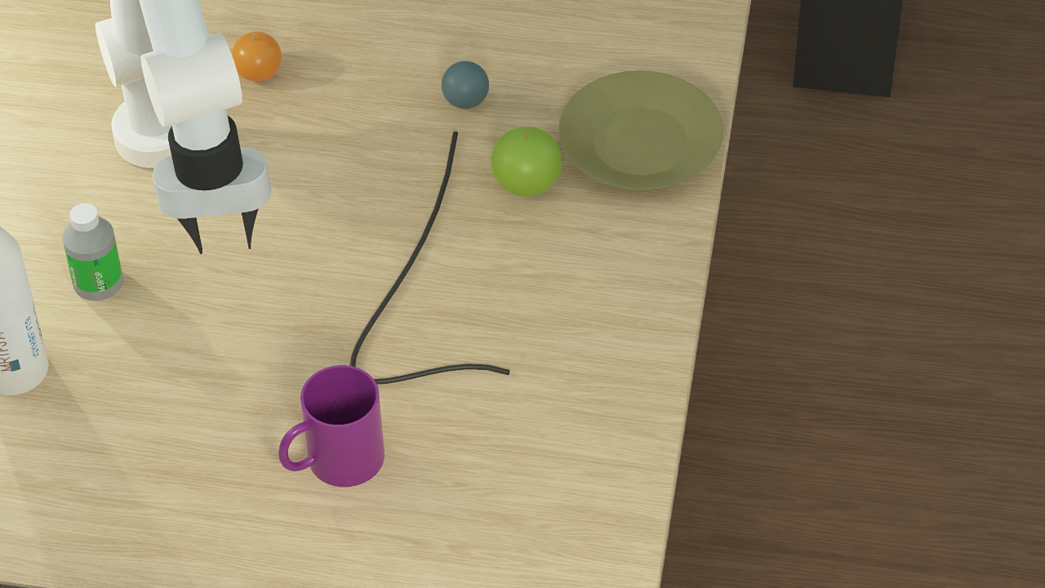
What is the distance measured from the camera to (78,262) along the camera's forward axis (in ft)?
9.308

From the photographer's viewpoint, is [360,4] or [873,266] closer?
[360,4]

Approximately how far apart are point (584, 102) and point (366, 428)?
0.583 metres

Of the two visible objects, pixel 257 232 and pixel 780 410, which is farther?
pixel 780 410

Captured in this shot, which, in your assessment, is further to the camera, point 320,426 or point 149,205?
point 149,205

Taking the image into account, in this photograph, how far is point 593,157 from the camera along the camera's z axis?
3.005m

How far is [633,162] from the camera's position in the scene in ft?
9.854

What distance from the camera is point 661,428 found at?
9.050 ft

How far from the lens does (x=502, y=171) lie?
9.624 ft

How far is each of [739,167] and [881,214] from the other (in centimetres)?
22.5

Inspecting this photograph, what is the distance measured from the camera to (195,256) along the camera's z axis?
115.18 inches

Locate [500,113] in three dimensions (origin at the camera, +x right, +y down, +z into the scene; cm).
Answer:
(-2.6, -21.4, 306.3)

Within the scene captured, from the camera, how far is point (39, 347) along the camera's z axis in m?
2.783

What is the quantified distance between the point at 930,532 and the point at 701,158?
0.727m

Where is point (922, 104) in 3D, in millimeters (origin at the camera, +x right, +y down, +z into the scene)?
(610, -288, 3936)

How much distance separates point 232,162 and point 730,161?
136.2 cm

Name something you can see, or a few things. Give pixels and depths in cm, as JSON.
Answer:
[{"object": "mug", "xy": [339, 427], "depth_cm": 263.6}]

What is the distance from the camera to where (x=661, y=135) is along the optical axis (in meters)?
3.031
